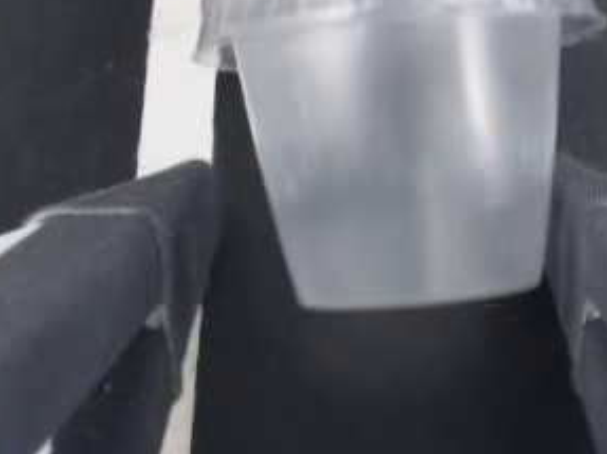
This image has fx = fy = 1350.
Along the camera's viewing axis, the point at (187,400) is 158 mm out.
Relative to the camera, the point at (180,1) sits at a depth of 174 mm.
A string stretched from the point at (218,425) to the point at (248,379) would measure 6 mm.
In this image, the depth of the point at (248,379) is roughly 159 mm.
